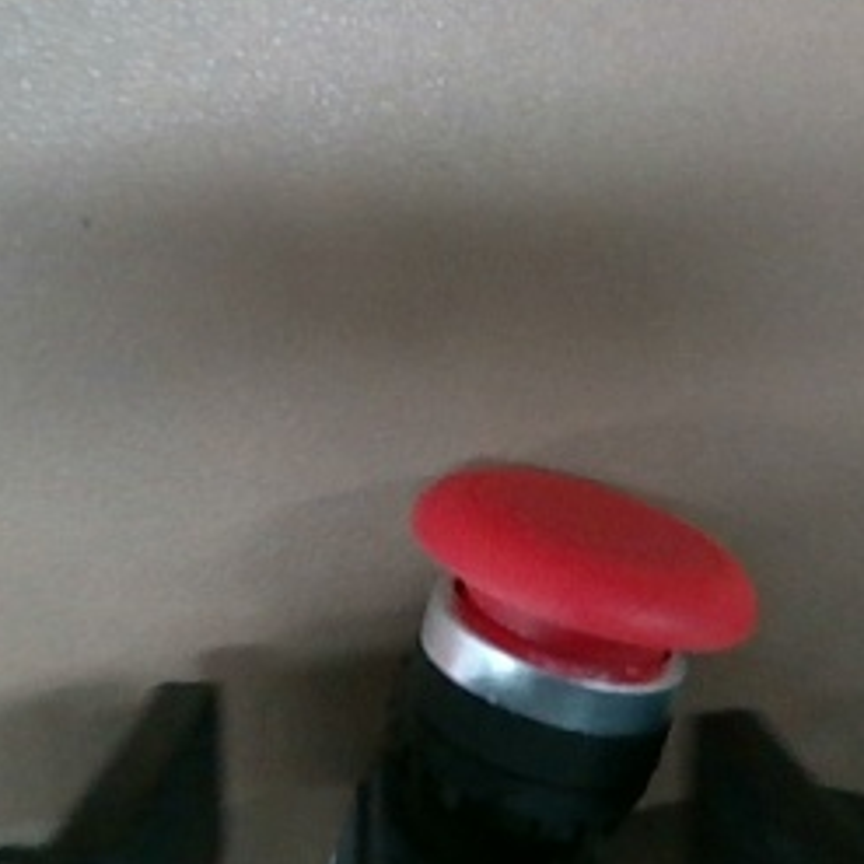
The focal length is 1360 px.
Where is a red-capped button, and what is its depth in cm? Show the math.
Location: (578, 561)
Edge pixels: (414, 517), (758, 614)
Size in pixels = sqrt((758 - 414)**2 + (614 - 517)**2) = 357 px
Real size ~ 4.1 cm
Distance from the camera = focal length * real size / size in pixels = 1360 * 4.1 / 357 = 15.6 cm
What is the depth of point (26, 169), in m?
0.152
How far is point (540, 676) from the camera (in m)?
0.142
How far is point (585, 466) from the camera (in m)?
0.164
